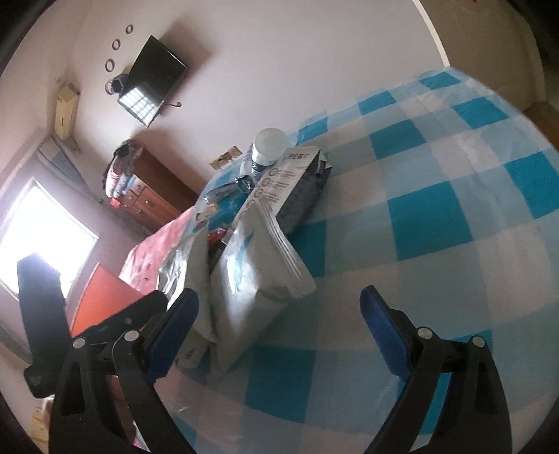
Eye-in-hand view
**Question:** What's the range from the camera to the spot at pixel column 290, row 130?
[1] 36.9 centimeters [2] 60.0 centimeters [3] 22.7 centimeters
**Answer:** 1

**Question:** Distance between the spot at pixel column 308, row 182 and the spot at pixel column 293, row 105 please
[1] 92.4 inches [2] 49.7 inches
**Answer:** 2

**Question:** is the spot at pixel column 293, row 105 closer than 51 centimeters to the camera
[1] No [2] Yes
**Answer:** 1

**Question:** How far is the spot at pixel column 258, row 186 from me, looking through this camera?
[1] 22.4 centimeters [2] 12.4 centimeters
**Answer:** 1

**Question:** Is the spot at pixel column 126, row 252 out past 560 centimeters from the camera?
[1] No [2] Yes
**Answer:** 1

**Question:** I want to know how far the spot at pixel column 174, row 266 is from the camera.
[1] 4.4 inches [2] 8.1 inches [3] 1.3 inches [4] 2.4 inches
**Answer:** 2

